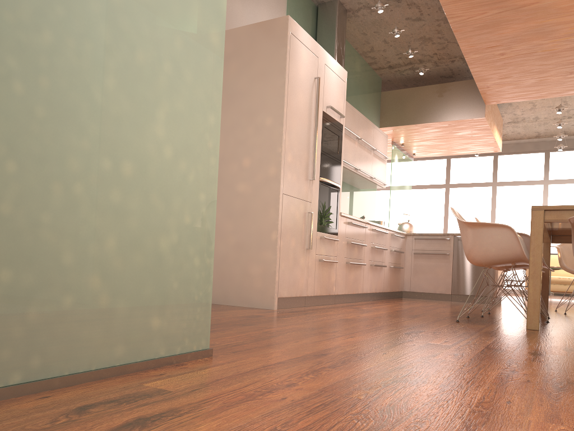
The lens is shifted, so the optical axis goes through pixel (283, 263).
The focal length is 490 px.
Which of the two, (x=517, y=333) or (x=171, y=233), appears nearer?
(x=171, y=233)

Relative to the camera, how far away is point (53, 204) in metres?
1.18

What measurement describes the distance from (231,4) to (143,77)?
11.3 ft

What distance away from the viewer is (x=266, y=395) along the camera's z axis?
123 cm

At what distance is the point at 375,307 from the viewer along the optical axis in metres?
4.67

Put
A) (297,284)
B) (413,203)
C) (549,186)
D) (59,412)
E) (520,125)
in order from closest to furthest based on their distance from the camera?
1. (59,412)
2. (297,284)
3. (520,125)
4. (549,186)
5. (413,203)

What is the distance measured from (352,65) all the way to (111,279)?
6263 mm

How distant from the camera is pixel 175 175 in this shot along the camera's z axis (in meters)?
1.55

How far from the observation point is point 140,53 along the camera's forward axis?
4.61 ft

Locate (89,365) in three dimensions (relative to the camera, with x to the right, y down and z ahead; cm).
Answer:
(-51, 26, 129)

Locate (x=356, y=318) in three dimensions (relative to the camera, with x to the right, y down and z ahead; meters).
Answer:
(0.50, 0.38, 3.43)

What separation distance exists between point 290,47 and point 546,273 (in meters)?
3.33

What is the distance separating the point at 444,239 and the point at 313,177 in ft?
9.92

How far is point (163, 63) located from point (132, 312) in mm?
746

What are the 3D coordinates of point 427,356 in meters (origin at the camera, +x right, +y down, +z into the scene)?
(0.57, 0.37, 1.97)

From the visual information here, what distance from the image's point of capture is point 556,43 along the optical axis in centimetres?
513

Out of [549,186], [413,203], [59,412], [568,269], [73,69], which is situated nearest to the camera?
[59,412]

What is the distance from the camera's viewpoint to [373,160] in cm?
653

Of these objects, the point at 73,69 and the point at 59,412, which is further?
the point at 73,69

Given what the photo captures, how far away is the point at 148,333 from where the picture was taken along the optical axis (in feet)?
4.82

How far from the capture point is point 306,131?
4.15 meters

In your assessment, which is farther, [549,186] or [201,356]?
[549,186]

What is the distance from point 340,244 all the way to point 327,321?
1866 mm
